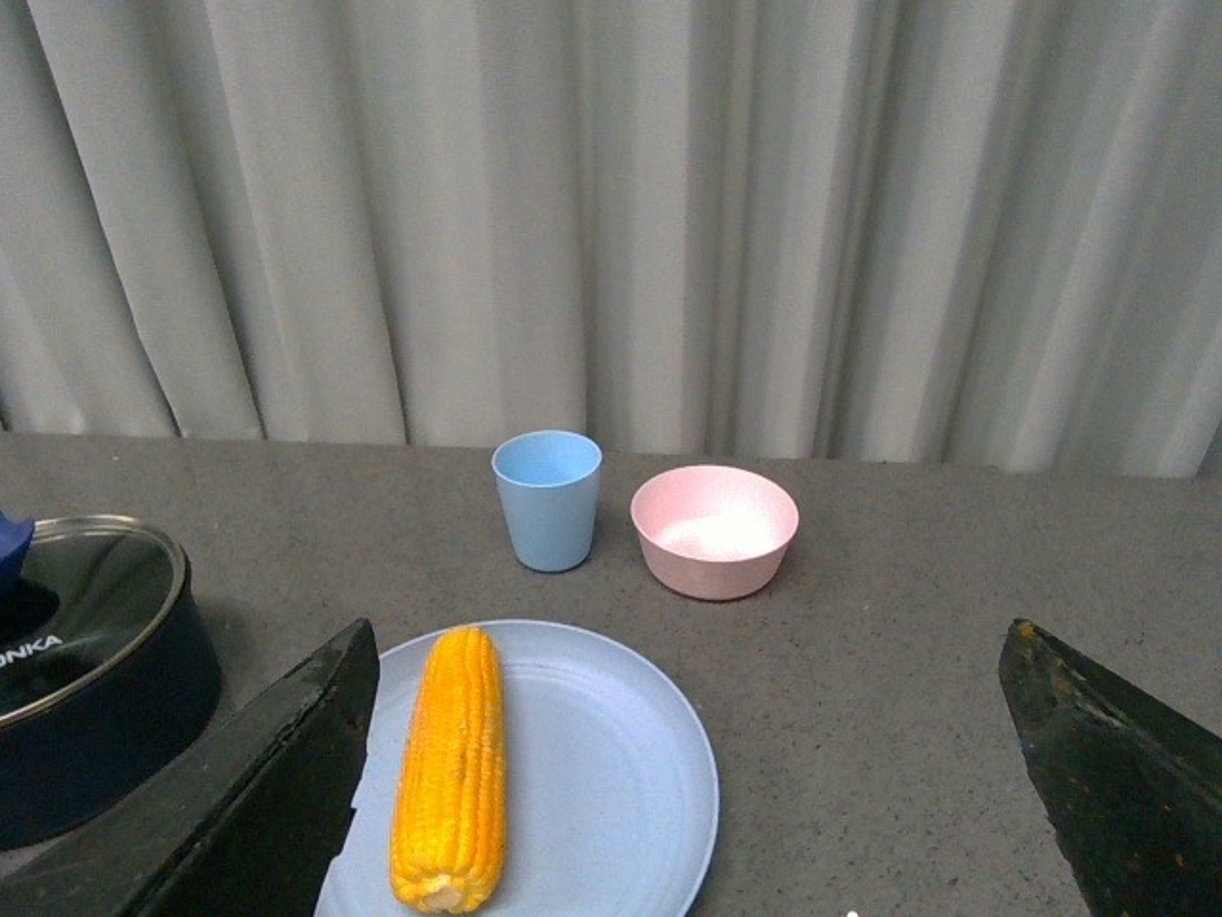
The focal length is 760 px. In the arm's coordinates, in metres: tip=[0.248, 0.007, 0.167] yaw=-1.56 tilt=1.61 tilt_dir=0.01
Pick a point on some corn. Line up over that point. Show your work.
Corn: pixel (449, 765)
Where the gripper would land: below the image
Offset right in the image ≈ -0.090 m
Offset up in the image ≈ 0.176 m
Image right, in the arm's axes = (cos(yaw), sin(yaw)) = (cos(-1.56), sin(-1.56)) = (0.011, -1.000)
Image up, in the arm's axes = (-sin(yaw), cos(yaw)) = (1.000, 0.011)
Move = offset right * image right + offset up * image up = -0.090 * (0.011, -1.000) + 0.176 * (1.000, 0.011) = (0.175, 0.092) m
Goal = tip + move = (0.248, 0.007) + (0.175, 0.092) = (0.423, 0.099) m
Length of the move = sqrt(0.175^2 + 0.092^2) = 0.198 m
Already lined up (within 0.02 m)? 0.198 >= 0.02, so no
